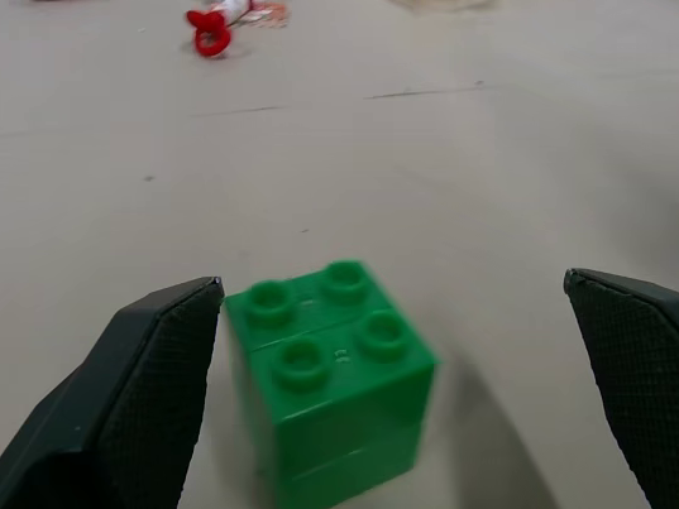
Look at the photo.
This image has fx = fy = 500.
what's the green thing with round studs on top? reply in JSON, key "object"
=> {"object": "toy building block"}
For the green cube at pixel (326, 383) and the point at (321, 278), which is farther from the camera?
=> Probably the point at (321, 278).
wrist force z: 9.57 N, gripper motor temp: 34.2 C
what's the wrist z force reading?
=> The wrist z force reads 9.57 N.
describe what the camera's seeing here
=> A green studded toy block sits on a pale, scuffed surface between two dark gripper fingers, with a small red and white item further back.
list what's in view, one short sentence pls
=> There's a green toy block, two dark gripper fingers, a small red and white object and a pale surface.
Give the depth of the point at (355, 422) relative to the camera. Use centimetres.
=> I'd say 10cm.
